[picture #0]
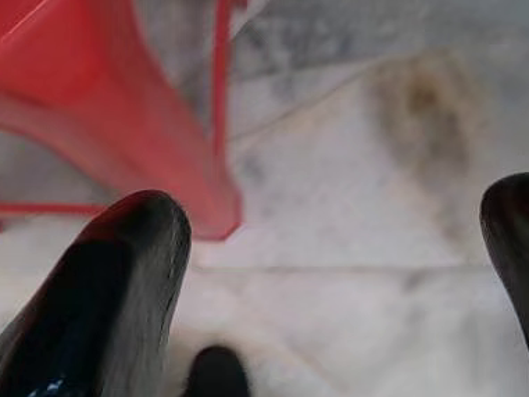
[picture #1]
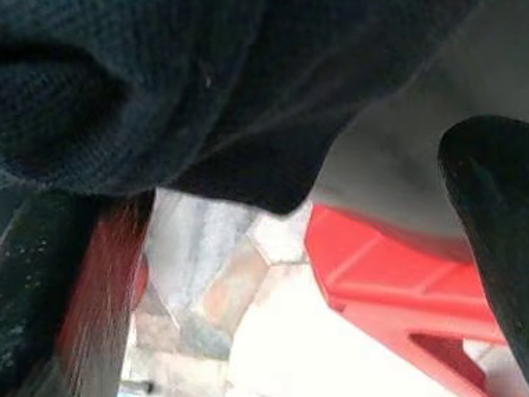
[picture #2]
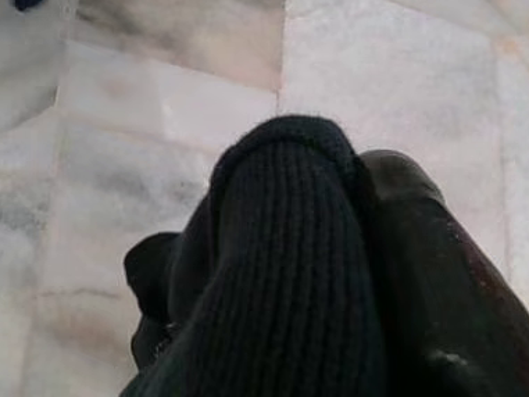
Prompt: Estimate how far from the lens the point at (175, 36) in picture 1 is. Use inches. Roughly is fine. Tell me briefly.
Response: 2 in from the camera.

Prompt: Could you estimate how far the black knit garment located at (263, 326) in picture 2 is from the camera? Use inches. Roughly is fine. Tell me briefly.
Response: Somewhere near 2 in.

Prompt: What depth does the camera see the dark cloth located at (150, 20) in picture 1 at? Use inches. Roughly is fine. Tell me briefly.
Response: Maybe 2 in.

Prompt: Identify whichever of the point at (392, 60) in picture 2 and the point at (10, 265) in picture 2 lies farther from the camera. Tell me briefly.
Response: Probably the point at (392, 60) in picture 2.

